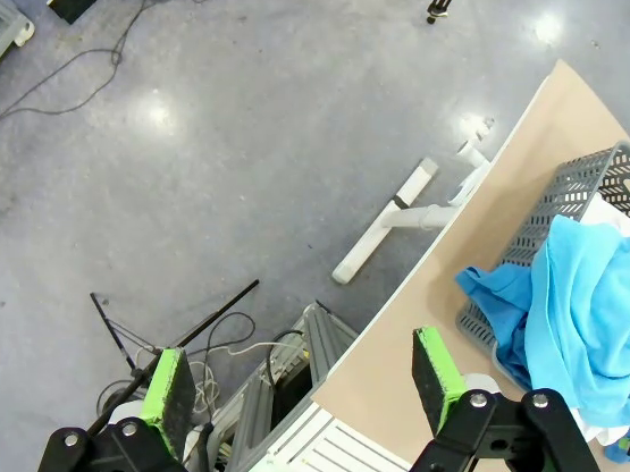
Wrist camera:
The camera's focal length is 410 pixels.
Q: Tell me the distance between the camera and the spot at pixel (25, 281). Answer in feet. Use a full sentence.
A: The z-distance from the camera to the spot at pixel (25, 281) is 4.2 feet.
Q: Using depth, how far is the spot at pixel (360, 271) from the spot at pixel (234, 188)? Answer in feet. Use a full sentence.
A: The spot at pixel (360, 271) and the spot at pixel (234, 188) sit about 1.6 feet from each other.
Q: depth from camera for the spot at pixel (542, 267)
Answer in feet. Use a full sentence.
A: Relative to the camera, the spot at pixel (542, 267) sits at a depth of 1.1 feet.
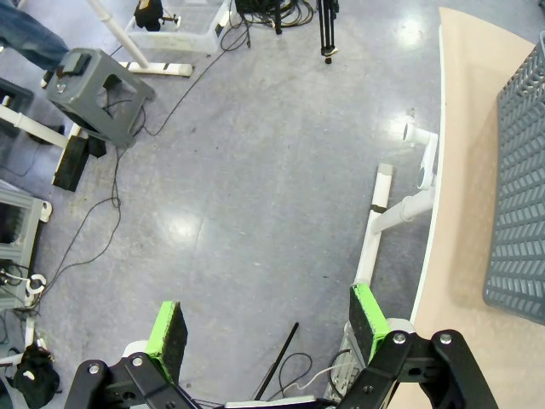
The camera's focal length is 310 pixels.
Q: Tell me the distance between the camera and the spot at pixel (252, 206). Answer in feet. Use a full sentence.
A: The z-distance from the camera to the spot at pixel (252, 206) is 4.0 feet.
Q: Using depth, how far is the spot at pixel (496, 254) from the spot at pixel (443, 77)? Answer in feet. Use a full sentence.
A: The spot at pixel (496, 254) and the spot at pixel (443, 77) sit about 0.8 feet from each other.
Q: depth from camera for the spot at pixel (98, 295)
Answer in feet. Use a full sentence.
A: Relative to the camera, the spot at pixel (98, 295) sits at a depth of 4.1 feet.
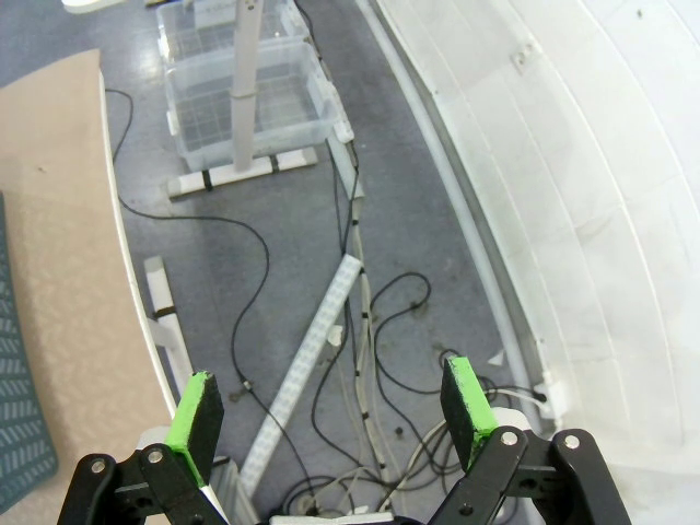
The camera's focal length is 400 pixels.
Q: Tell me the distance between the camera and the spot at pixel (148, 412). Answer in feet. Use a full sentence.
A: The z-distance from the camera to the spot at pixel (148, 412) is 0.9 feet.
Q: Using depth, how far is the spot at pixel (148, 412) from the spot at pixel (188, 354)? Answer in feet. Use a full sentence.
A: The spot at pixel (148, 412) and the spot at pixel (188, 354) sit about 2.9 feet from each other.
Q: depth from camera for the spot at pixel (140, 107)
Answer in feet. Use a full sentence.
A: Relative to the camera, the spot at pixel (140, 107) sits at a depth of 3.9 feet.
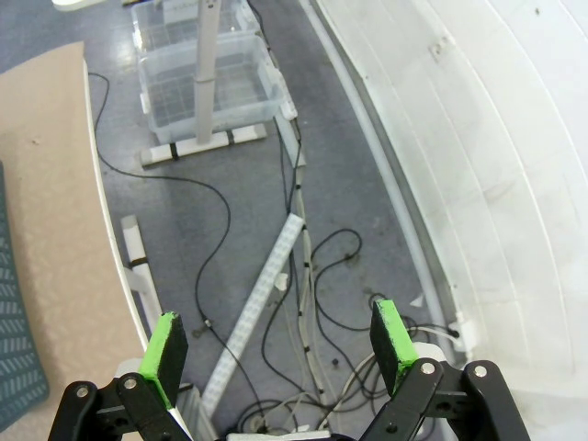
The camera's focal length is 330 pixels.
Q: Tell me the distance between the camera and the spot at pixel (225, 40). Answer in feet. Use a full sentence.
A: The z-distance from the camera to the spot at pixel (225, 40) is 4.1 feet.
Q: Using depth, how far is the spot at pixel (225, 40) from the spot at pixel (199, 199)? Answer in feet. Use a full sentence.
A: The spot at pixel (225, 40) and the spot at pixel (199, 199) sit about 2.3 feet from each other.
Q: depth from camera for the spot at pixel (222, 248)
Answer in feet. Use a full sentence.
A: Relative to the camera, the spot at pixel (222, 248) sits at a depth of 3.8 feet.
